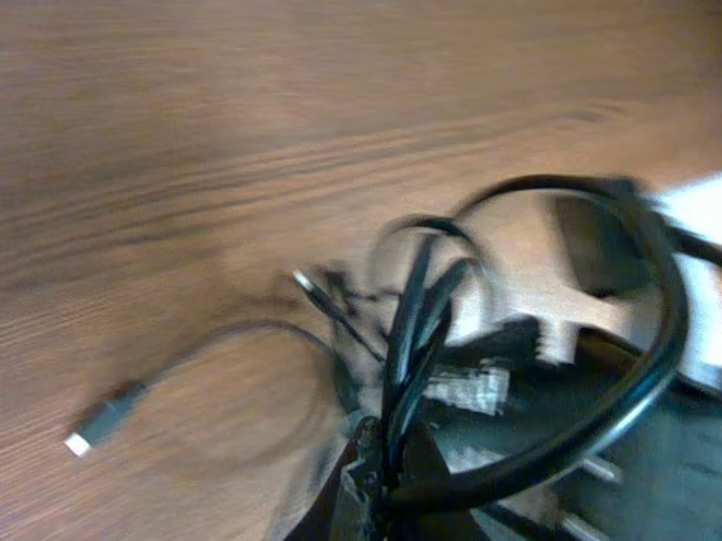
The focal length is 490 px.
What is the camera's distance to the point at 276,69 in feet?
1.03

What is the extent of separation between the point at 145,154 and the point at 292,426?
174mm

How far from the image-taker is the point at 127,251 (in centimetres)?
26.6

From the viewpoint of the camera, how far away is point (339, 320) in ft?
1.03

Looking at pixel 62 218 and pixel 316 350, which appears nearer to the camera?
pixel 62 218

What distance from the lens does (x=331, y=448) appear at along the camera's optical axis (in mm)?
300

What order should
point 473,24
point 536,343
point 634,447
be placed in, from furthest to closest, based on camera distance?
point 473,24 → point 536,343 → point 634,447

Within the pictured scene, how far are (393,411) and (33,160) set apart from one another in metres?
0.24

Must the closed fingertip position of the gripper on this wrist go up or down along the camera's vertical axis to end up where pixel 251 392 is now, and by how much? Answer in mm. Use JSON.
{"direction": "down", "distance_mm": 36}

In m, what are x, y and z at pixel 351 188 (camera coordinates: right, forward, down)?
(-0.006, 0.329, -0.055)

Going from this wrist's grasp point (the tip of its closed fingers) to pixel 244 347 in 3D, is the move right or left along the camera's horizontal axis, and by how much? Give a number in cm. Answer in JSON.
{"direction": "left", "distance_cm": 7.3}

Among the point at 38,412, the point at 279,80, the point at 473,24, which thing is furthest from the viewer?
the point at 473,24

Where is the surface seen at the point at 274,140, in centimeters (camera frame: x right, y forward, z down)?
(-5.3, 30.9, -8.1)

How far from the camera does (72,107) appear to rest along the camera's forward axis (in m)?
0.26

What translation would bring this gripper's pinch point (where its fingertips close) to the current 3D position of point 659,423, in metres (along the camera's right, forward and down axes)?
(0.081, 0.042, 0.011)

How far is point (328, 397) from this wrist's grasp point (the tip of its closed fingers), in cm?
21.5

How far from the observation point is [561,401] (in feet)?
0.48

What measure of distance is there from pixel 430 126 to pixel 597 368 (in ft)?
0.84

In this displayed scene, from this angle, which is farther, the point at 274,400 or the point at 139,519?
the point at 274,400

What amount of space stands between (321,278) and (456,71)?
0.674 ft

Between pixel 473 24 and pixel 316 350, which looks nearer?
pixel 316 350

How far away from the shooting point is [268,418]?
0.29 meters

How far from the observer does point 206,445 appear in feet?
0.89

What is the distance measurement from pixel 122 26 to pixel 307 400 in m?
0.24

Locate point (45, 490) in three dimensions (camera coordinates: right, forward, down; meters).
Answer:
(-0.146, 0.238, 0.102)

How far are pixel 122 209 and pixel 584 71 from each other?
16.72 inches

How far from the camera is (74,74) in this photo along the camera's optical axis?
0.27m
